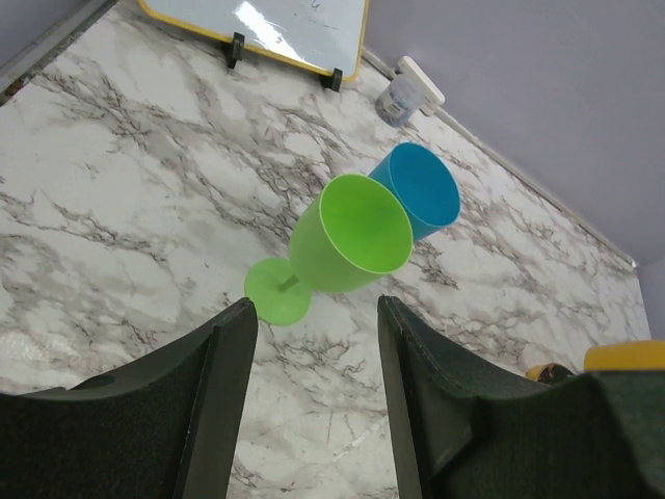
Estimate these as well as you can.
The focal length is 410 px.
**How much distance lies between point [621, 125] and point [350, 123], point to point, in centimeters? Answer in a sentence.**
The actual distance between point [621, 125] and point [350, 123] is close to 50.0 centimeters.

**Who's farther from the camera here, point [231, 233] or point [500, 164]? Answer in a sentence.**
Checking point [231, 233] against point [500, 164], the farther from the camera turns out to be point [500, 164].

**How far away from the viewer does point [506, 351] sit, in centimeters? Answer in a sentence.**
In camera coordinates, point [506, 351] has a depth of 58.5 centimeters.

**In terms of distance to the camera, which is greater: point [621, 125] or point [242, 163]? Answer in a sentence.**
Of the two, point [621, 125] and point [242, 163], the farther is point [621, 125].

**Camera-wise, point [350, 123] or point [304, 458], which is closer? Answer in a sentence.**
Depth-wise, of point [350, 123] and point [304, 458], the nearer is point [304, 458].

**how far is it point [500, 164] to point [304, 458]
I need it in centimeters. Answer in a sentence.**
From point [500, 164] to point [304, 458] it is 65.7 centimeters.

